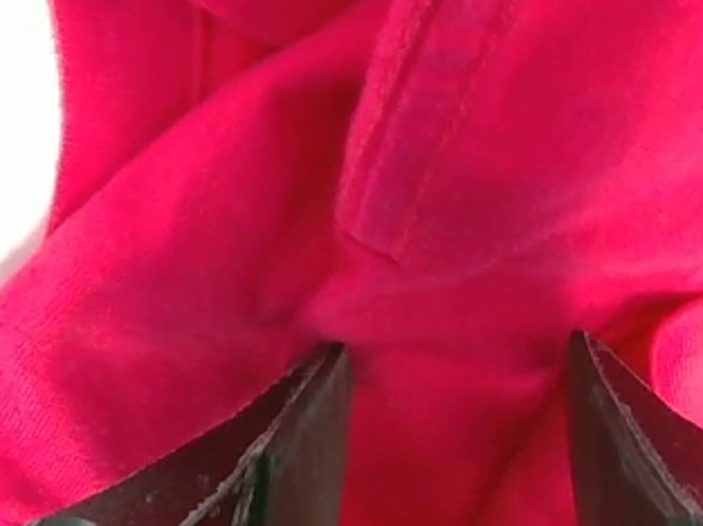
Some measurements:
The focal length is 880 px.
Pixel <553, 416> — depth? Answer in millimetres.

149

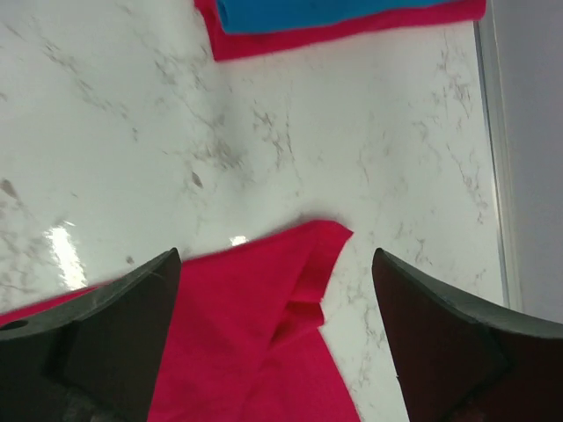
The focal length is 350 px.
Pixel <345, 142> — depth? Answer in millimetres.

297

